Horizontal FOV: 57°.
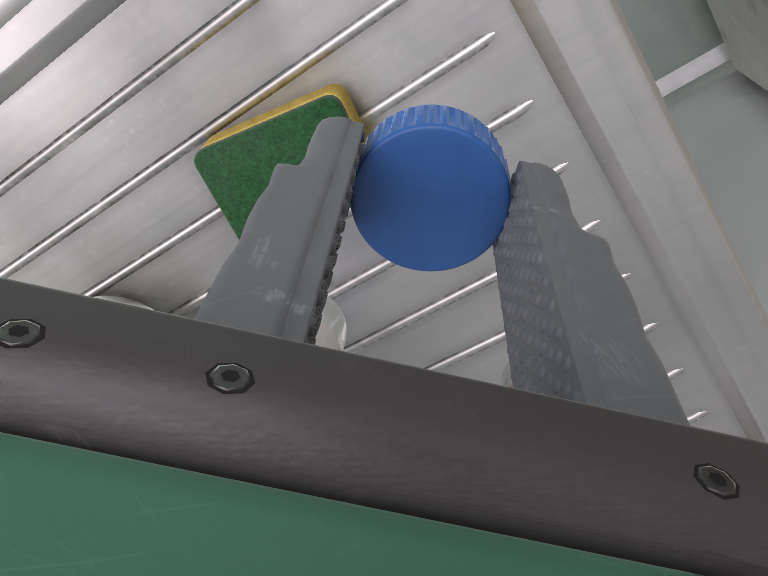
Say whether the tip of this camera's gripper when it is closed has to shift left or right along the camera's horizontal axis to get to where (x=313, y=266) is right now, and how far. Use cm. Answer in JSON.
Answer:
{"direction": "left", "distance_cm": 2.3}

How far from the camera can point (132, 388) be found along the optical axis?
0.066m

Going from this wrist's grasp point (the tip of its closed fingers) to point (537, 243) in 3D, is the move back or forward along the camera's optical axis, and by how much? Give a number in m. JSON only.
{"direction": "back", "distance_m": 0.041}

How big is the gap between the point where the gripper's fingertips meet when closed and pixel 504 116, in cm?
24.9

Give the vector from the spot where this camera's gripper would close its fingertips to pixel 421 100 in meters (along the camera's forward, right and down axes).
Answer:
(0.231, 0.010, -0.083)

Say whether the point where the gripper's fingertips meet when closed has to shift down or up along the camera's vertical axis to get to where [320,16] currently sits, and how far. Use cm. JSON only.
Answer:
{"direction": "up", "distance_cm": 12.5}

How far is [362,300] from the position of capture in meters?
0.489

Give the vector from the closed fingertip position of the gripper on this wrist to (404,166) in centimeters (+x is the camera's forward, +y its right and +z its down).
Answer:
(-1.4, -0.7, -0.2)

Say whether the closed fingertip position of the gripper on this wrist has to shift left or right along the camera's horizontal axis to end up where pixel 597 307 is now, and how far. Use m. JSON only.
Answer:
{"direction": "right", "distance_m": 0.024}

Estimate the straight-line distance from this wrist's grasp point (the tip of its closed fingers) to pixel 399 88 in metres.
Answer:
0.245

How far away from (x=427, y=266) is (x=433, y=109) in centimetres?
3.9

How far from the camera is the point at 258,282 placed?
10.4 centimetres

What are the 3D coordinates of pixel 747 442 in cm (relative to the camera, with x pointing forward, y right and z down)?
(7.9, 4.1, 1.7)

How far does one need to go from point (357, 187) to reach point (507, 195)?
0.120 ft

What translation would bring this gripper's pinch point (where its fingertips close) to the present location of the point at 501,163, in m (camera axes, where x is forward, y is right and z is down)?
(-0.015, 0.016, -0.003)

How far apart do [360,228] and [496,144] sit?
0.130 ft

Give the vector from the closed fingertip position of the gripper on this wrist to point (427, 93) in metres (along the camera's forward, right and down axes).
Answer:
(0.229, 0.013, -0.087)

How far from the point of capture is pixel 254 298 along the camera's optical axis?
100mm

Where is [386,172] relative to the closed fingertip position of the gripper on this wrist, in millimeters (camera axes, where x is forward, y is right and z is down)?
(-13, -12, -1)

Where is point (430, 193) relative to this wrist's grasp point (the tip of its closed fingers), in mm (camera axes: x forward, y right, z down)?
(-11, -1, 4)
